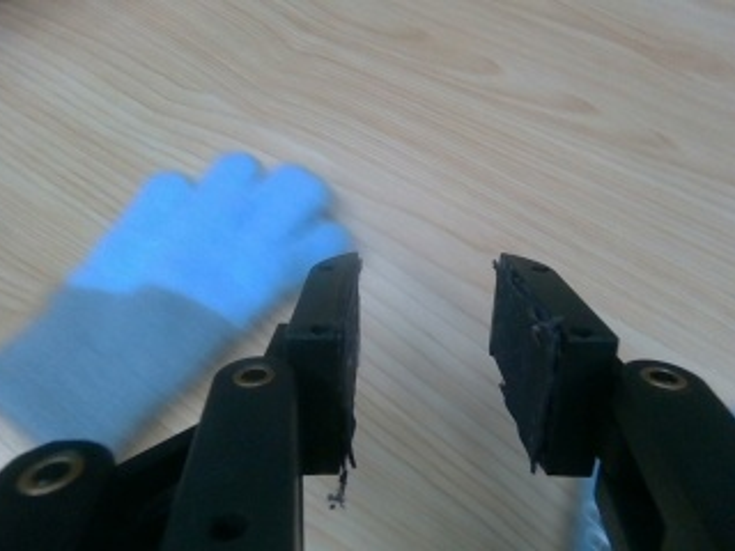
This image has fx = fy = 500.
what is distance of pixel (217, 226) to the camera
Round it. About 19 centimetres from the camera.
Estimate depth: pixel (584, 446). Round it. Roughly 7 centimetres from the viewpoint.
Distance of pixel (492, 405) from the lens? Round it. Around 16 centimetres.
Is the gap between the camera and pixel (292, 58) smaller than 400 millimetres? yes
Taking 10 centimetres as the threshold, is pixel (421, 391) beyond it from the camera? yes
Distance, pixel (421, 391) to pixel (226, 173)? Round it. Straight line: 12 centimetres.
